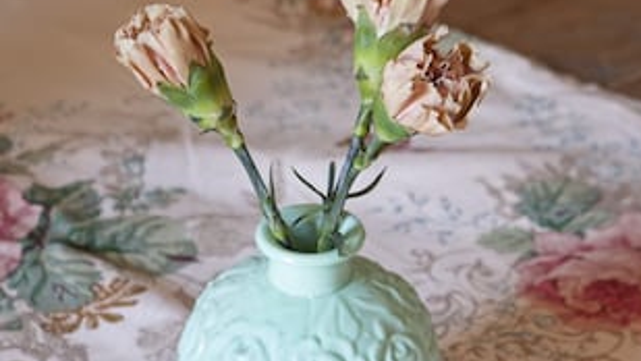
As the crow flies, point (575, 233) to the flower arrangement at (384, 79) is 0.3 m.
From the viewpoint of this photo, point (204, 247) is 1.2 m away.
The distance between the lens and the plant stem at (345, 179) is 1.0 m.
Looking at point (108, 291) and the flower arrangement, the camera sits closer to the flower arrangement.
Judging by eye, point (575, 233) is 1.3 m from the camera.
The z-distance from the camera to point (337, 125) is 1.3 m.
Point (337, 125) and the plant stem at (345, 179) sit about 0.3 m from each other.
